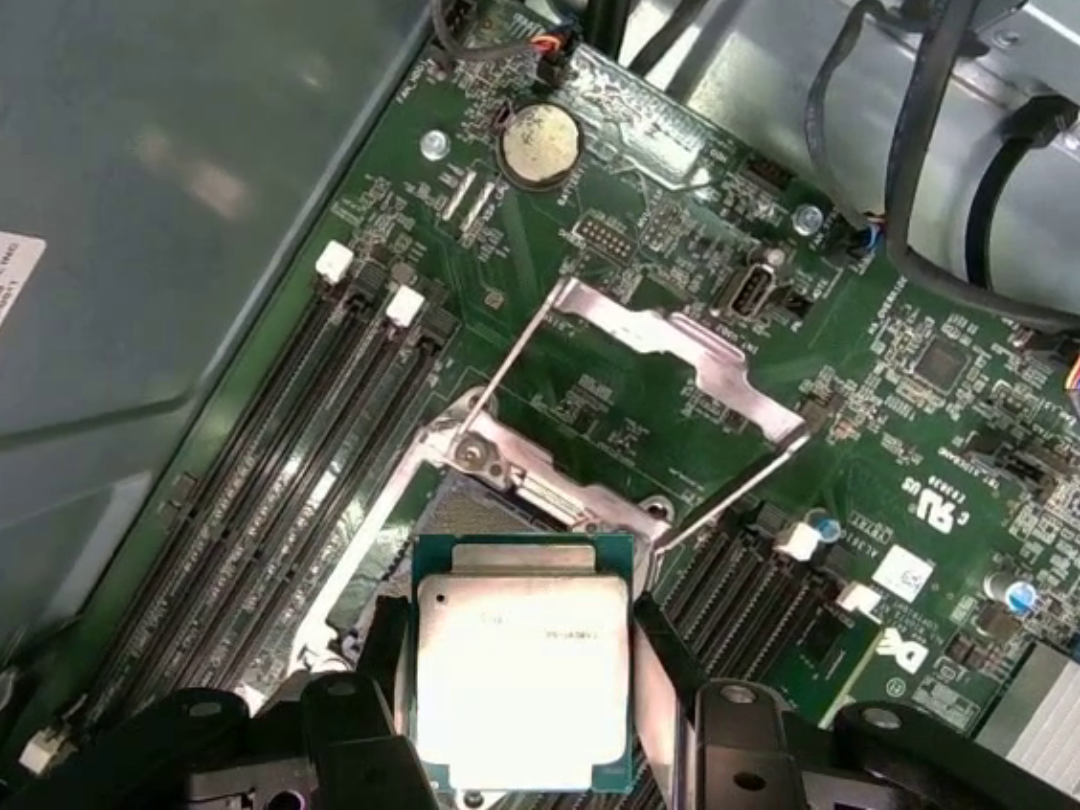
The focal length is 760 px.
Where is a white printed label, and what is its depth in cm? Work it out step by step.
Position in the image: (904, 571)
Opposite edges: (881, 561), (924, 586)
Size in the image = √((924 - 881)² + (586 - 561)²) = 50 px
True size ≈ 1.4 cm
Distance = focal length · true size / size in the image = 760 · 1.4 / 50 = 21.3 cm
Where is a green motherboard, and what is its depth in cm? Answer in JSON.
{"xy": [946, 454], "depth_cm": 20.6}
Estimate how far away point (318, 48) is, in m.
0.150
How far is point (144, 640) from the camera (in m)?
0.210
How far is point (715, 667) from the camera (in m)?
0.205
